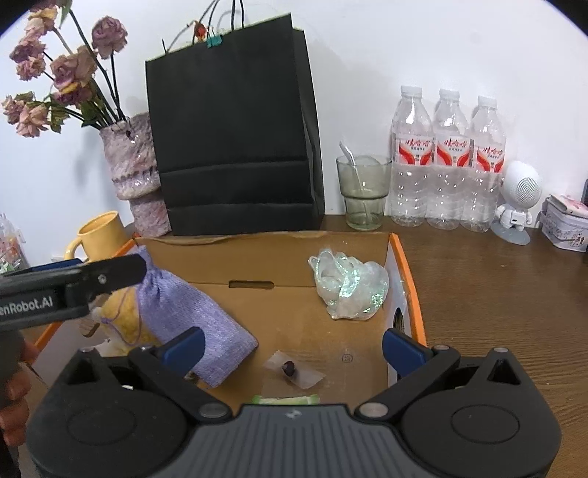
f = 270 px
Weighing point column 178, row 97 against point column 165, row 378 for camera distance, the nearer is point column 165, row 378.
The segment joining point column 322, row 218 and point column 83, row 139 has a length of 684 mm.
When point column 131, row 453 and point column 83, row 139 are compared by camera distance, the farther is point column 83, row 139.
Seen from the camera, point column 369, row 49 lies at a depth of 315 mm.
Along the camera's viewing axis, point column 322, row 218 is 479 mm out.
Point column 131, row 453 and point column 369, row 49 are 490 mm apart.
Point column 369, row 222 sits 420 mm from the camera.
